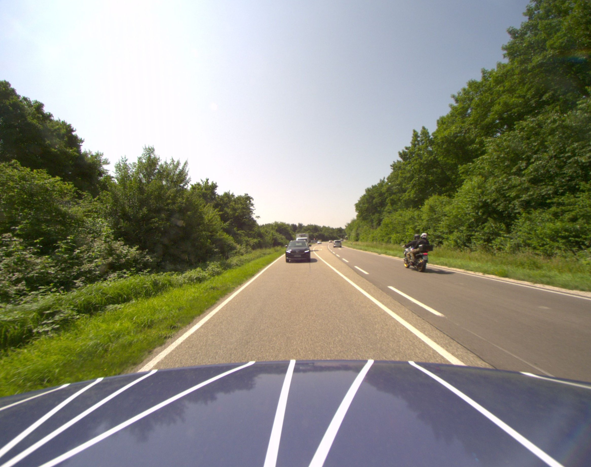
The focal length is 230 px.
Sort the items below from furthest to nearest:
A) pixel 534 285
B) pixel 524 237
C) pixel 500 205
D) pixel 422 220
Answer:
1. pixel 422 220
2. pixel 500 205
3. pixel 524 237
4. pixel 534 285

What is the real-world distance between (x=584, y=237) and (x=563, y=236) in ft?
2.24

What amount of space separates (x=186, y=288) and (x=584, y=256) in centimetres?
1564

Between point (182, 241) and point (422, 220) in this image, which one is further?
point (422, 220)

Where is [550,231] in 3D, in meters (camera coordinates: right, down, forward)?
(11.66, -0.08, 10.68)

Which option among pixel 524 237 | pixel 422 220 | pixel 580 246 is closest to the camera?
pixel 580 246

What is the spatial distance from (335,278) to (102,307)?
7686mm

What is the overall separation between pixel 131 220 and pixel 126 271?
3711 mm

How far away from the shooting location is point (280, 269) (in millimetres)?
13661

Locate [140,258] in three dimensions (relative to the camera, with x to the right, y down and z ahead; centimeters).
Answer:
(-720, 117, 1054)

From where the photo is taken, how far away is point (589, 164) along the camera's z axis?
11980mm

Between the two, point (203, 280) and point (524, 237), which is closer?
point (203, 280)

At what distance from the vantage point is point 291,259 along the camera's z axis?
16.8m

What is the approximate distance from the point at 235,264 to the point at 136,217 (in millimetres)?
6250

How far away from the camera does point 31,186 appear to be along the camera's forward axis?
8136mm

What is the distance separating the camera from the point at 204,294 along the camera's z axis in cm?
709

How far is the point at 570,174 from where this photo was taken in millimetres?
11573

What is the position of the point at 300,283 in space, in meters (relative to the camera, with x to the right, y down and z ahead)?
(0.20, 1.98, 9.11)

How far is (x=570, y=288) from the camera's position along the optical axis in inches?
250

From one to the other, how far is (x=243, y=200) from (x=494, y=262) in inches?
1698

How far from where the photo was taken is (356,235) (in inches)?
2867

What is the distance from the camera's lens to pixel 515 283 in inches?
307

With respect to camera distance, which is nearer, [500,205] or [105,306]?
[105,306]
